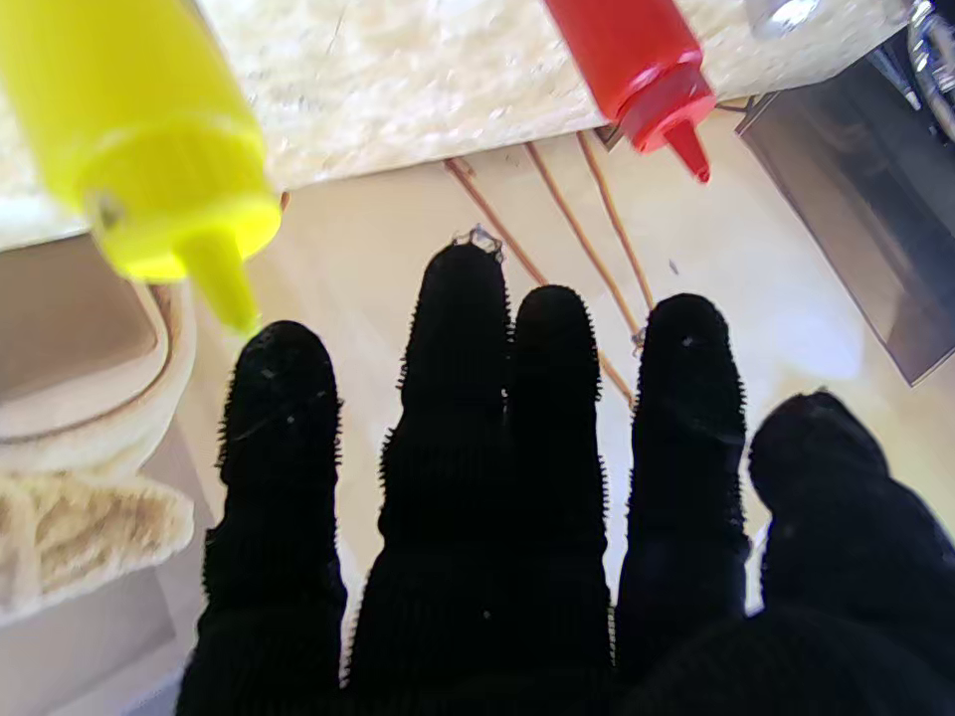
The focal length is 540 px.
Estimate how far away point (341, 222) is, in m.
0.41
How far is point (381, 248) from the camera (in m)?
0.43
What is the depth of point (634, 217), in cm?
59.0
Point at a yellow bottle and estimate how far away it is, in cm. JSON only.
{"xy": [134, 129], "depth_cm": 10.8}
